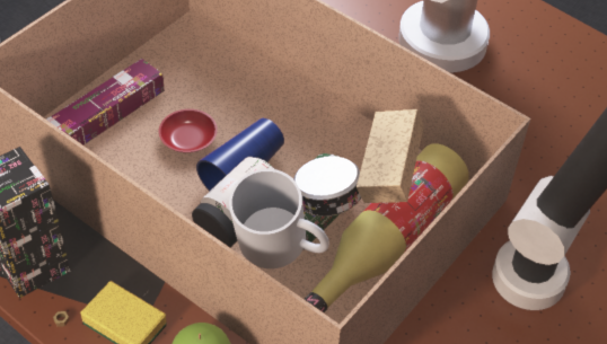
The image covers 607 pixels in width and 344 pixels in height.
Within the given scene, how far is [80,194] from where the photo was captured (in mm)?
1340

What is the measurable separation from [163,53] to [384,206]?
1.558ft

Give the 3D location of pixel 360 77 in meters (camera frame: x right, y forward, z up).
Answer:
(0.082, 1.476, 0.136)

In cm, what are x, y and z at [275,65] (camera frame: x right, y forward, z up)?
(-4.2, 158.7, 16.3)

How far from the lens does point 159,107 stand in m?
1.52

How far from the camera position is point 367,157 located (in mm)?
1298

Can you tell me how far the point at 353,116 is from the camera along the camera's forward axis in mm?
1525

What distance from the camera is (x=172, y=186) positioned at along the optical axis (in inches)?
56.32

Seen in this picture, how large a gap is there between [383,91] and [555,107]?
28.6 cm

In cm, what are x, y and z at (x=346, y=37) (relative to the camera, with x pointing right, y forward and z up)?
(6.1, 144.2, 18.8)

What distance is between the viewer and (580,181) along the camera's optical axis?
113.6 cm

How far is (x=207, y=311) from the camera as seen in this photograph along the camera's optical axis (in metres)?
1.31

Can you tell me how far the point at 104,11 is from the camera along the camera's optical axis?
148.8cm

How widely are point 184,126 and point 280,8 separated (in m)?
0.22

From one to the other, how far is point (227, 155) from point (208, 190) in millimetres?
70

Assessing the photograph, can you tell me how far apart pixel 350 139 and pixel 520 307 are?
35.3 cm

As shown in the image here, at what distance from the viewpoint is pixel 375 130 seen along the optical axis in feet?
4.34

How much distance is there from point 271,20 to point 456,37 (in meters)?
0.29
